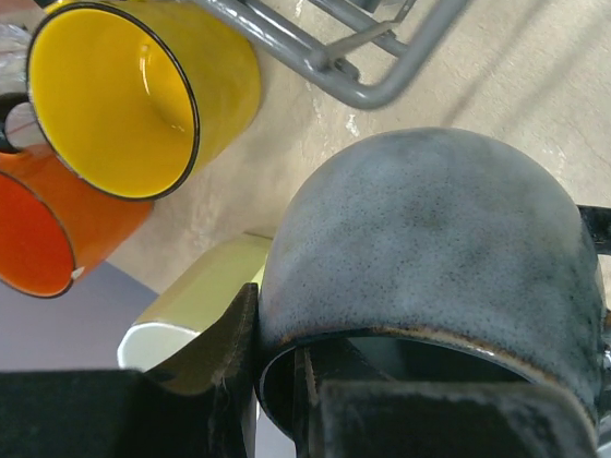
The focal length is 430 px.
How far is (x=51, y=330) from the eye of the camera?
1.124ft

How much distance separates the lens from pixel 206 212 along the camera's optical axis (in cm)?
30.8

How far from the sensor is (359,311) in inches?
3.29

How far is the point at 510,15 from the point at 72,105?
0.725 ft

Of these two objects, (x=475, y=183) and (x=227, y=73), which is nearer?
(x=475, y=183)

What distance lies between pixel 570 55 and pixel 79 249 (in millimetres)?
278

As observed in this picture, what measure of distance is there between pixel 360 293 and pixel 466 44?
0.18 meters

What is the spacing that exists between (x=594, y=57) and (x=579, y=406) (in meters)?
0.19

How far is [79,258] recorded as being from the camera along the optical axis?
24.5 cm

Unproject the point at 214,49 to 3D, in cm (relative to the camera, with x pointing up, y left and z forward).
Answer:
(8.4, 4.3, 19.6)

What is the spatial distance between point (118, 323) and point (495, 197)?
357 mm

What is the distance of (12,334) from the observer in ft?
1.08

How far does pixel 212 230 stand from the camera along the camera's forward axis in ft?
1.03

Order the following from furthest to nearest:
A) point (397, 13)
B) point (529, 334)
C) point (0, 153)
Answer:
point (0, 153) → point (397, 13) → point (529, 334)

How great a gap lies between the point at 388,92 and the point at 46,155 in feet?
0.79

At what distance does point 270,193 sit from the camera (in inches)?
11.24

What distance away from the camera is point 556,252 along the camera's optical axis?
91 millimetres

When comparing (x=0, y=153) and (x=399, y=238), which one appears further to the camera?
(x=0, y=153)

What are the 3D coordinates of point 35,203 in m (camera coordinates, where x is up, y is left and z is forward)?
(0.018, 0.192, 0.298)

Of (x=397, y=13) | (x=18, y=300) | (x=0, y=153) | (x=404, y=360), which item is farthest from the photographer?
(x=18, y=300)

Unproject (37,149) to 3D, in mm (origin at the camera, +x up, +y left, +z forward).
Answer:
(46, 157, 245)

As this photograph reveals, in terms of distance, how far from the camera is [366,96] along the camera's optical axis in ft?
0.25

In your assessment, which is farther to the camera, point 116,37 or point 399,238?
point 116,37
